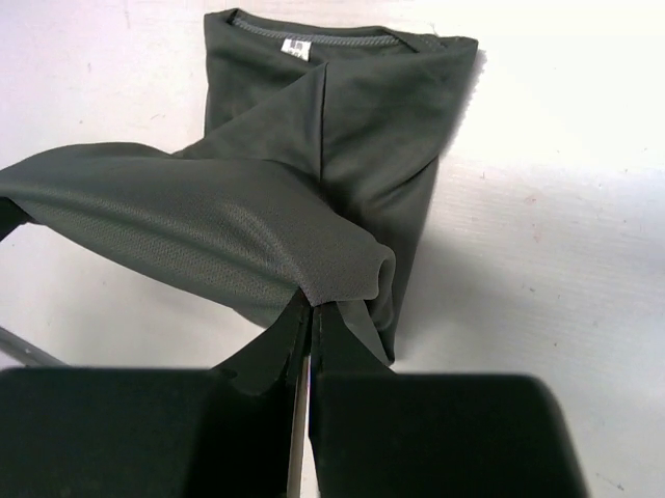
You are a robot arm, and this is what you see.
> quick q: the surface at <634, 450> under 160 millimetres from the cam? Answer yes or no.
No
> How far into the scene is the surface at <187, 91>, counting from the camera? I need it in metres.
0.313
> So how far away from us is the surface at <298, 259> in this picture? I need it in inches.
5.3
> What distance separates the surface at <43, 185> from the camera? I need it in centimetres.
17.7
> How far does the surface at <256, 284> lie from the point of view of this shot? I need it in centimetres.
15.6
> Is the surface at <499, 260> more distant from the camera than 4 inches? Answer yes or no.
Yes
